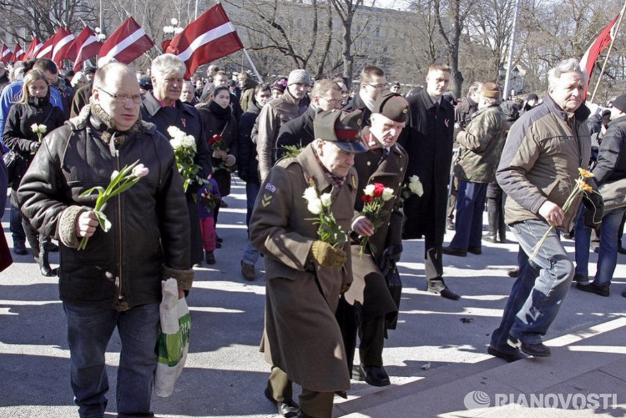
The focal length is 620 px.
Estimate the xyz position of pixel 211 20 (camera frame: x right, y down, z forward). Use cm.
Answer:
(-149, -275, 909)

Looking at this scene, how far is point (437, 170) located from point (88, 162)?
3.99 m

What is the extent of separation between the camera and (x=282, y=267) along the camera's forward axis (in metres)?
3.47

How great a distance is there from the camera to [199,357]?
4.79 metres

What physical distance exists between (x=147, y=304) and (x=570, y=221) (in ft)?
10.7

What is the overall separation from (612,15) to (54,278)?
34537 mm

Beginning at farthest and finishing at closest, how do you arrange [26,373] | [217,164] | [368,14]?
[368,14]
[217,164]
[26,373]

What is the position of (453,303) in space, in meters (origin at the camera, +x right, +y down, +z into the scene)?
(1.47, 0.99, 6.51)

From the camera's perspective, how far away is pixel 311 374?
3.41 metres

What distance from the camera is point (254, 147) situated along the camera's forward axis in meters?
7.89

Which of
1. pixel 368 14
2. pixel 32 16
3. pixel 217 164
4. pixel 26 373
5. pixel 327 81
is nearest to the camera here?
pixel 26 373

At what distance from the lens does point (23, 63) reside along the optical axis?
9.58m

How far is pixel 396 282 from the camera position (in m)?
4.57

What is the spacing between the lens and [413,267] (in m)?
7.77

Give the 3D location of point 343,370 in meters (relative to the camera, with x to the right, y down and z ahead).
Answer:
(0.17, 0.89, 3.42)

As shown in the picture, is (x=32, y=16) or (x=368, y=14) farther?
(x=32, y=16)

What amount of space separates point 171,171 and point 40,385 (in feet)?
6.19

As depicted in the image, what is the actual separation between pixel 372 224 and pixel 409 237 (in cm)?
241

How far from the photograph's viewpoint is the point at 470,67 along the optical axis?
4166 cm

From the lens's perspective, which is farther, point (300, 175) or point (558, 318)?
point (558, 318)

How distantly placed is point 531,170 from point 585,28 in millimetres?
32742

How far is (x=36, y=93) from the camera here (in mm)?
6594
